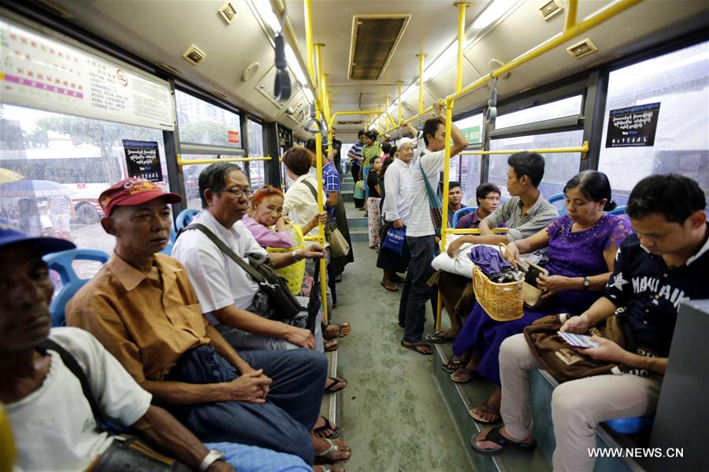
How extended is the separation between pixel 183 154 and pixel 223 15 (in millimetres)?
1342

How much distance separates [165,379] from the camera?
4.63 feet

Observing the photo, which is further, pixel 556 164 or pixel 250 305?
pixel 556 164

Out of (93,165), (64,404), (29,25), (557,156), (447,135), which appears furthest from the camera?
(557,156)

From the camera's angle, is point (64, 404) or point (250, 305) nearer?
point (64, 404)

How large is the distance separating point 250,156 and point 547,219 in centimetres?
469

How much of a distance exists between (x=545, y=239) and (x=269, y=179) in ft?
18.6

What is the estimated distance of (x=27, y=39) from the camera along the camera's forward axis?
4.94 feet

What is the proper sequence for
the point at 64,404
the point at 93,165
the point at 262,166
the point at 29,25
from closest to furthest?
the point at 64,404
the point at 29,25
the point at 93,165
the point at 262,166

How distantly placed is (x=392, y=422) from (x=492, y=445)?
738mm

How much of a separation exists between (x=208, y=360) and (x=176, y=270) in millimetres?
458

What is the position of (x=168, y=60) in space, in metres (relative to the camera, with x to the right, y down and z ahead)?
(-1.42, -1.34, 2.48)

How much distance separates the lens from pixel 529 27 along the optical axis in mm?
2771

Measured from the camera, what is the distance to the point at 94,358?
108cm

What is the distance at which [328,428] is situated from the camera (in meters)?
2.23

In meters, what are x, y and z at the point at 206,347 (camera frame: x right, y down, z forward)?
(-0.69, 0.52, 1.52)

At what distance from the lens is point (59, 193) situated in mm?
1918

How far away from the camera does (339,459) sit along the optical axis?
2.04 m

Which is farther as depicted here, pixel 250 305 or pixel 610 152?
pixel 610 152

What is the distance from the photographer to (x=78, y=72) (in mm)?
1791

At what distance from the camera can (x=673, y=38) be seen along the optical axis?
2.26m

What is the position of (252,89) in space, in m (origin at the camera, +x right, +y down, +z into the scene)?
(-1.29, -1.85, 4.09)

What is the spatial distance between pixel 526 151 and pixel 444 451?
2282mm
